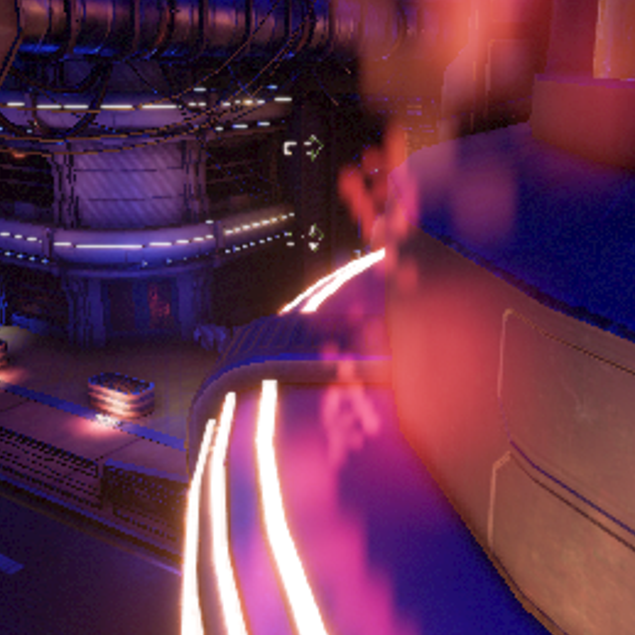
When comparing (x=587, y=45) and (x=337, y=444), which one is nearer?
(x=337, y=444)

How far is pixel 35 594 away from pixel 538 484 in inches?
686

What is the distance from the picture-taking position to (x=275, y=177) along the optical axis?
3313 cm

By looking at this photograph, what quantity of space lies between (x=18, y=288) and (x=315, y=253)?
1230 cm

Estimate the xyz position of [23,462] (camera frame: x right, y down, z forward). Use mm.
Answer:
(-7961, 3959, 21905)

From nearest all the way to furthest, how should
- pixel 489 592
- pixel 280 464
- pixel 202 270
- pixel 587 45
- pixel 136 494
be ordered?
1. pixel 489 592
2. pixel 280 464
3. pixel 587 45
4. pixel 136 494
5. pixel 202 270

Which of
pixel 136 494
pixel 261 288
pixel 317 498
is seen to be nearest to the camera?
pixel 317 498

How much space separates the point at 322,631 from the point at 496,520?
0.45 meters

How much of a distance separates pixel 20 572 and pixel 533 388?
18.3 m

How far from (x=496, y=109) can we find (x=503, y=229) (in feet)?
8.49

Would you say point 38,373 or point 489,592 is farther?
point 38,373

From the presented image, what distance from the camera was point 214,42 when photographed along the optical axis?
58.9 ft

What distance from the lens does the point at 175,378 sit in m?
27.3

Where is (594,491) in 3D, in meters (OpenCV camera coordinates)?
(0.49, 0.31, 1.35)

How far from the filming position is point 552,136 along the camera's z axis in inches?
101

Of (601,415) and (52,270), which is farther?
(52,270)

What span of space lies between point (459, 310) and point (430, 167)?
3.71ft

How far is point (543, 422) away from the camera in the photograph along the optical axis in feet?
4.78

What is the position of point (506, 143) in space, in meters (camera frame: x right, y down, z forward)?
(0.70, -0.64, 2.87)

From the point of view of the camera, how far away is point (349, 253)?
37487 millimetres

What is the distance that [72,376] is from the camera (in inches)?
1091

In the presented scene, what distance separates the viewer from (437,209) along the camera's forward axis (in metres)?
2.15

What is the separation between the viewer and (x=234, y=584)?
69.2 inches
